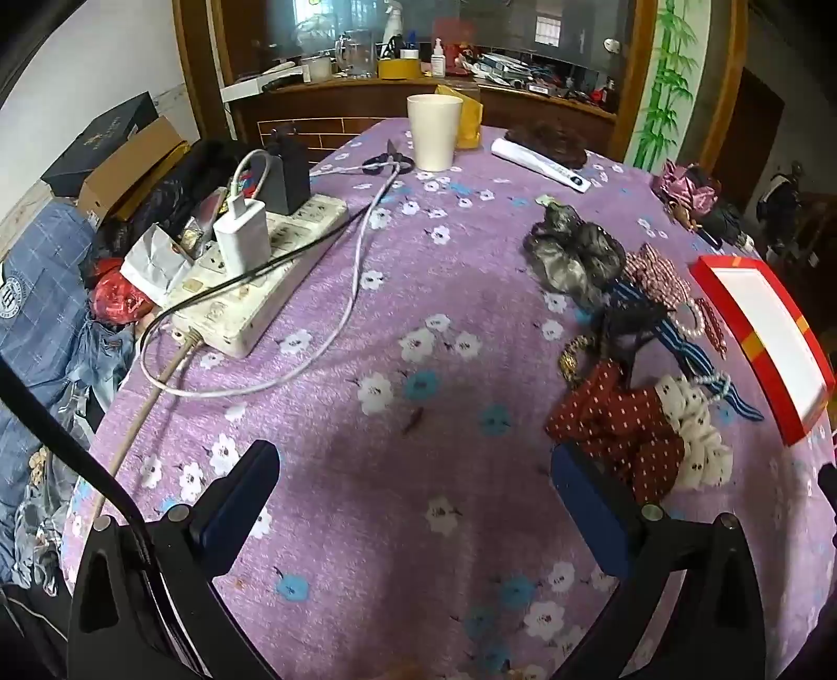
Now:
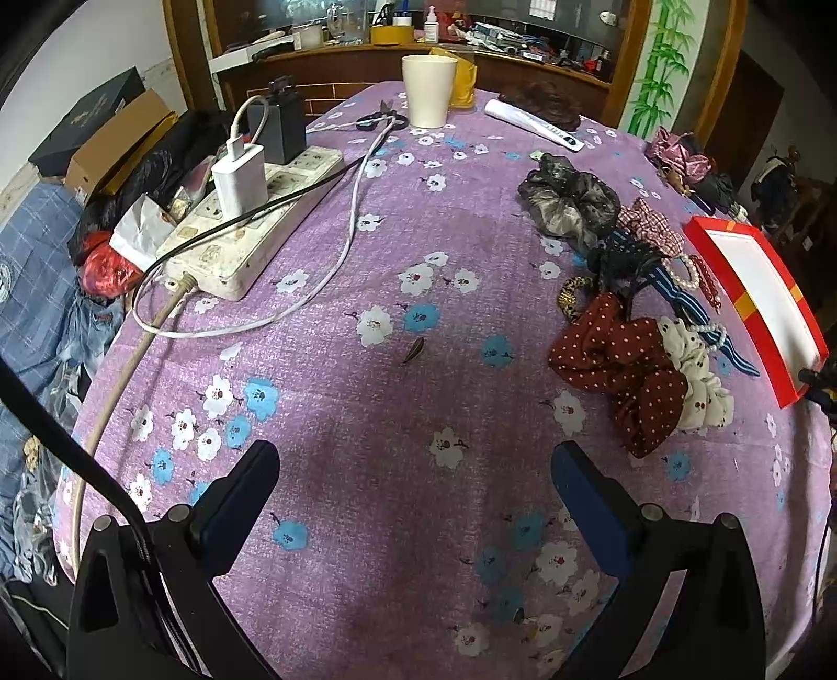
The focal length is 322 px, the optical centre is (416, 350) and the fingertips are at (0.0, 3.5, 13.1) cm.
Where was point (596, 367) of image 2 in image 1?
[592, 437]
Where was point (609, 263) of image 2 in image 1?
[612, 323]
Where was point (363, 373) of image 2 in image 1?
[363, 441]
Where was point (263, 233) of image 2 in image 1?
[267, 291]
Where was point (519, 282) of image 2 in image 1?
[520, 345]
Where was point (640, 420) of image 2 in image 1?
[633, 488]
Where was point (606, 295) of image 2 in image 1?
[606, 362]
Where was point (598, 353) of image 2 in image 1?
[594, 423]
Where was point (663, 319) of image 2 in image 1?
[665, 378]
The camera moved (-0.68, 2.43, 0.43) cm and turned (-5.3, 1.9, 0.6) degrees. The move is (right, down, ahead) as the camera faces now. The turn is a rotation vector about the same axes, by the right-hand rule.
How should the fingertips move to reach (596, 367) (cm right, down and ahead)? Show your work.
Match in image 1: (592, 437)
Lens distortion: too large to triangulate
Depth ≈ 16.8 cm
Right of the camera ≈ 10.6 cm
Down from the camera ≈ 1.0 cm
Offset = (right, down, depth) - fingertips = (10.6, 1.0, 16.8) - (0.0, 3.5, 13.1) = (10.6, -2.5, 3.7) cm
Between the fingers? no
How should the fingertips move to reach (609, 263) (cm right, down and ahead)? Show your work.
Match in image 1: (612, 323)
Lens distortion: too large to triangulate
Depth ≈ 19.3 cm
Right of the camera ≈ 13.8 cm
Down from the camera ≈ -6.2 cm
Offset = (right, down, depth) - fingertips = (13.8, -6.2, 19.3) - (0.0, 3.5, 13.1) = (13.8, -9.7, 6.2) cm
Between the fingers? no
